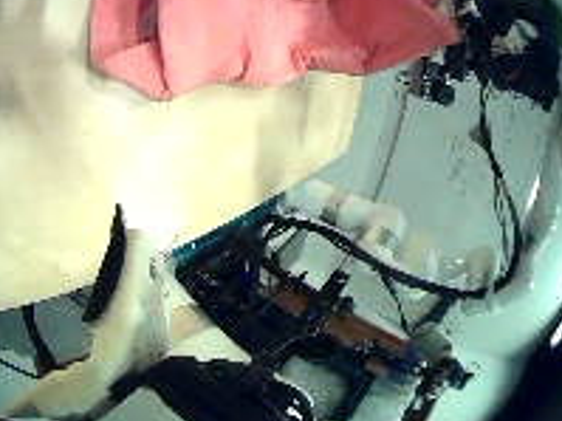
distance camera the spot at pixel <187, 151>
about 8.7 in

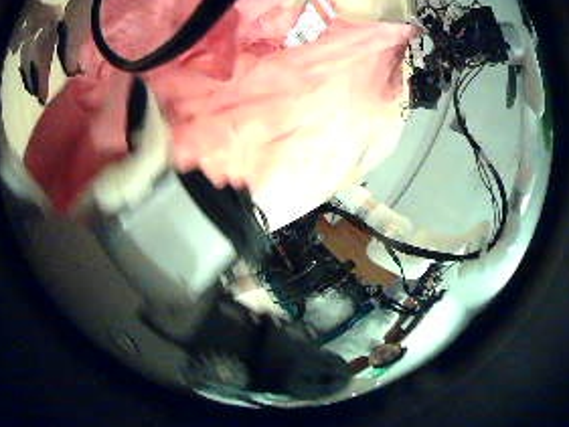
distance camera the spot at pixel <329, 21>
about 2.8 in

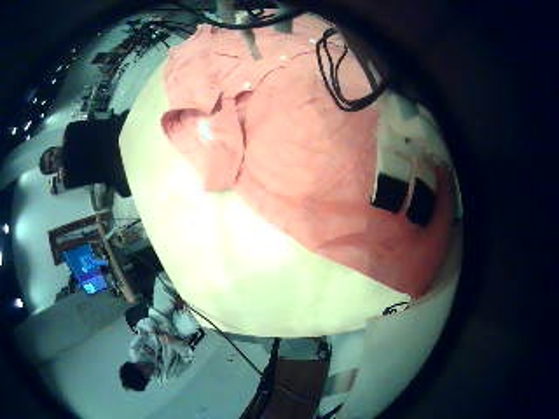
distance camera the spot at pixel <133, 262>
about 65.0 in

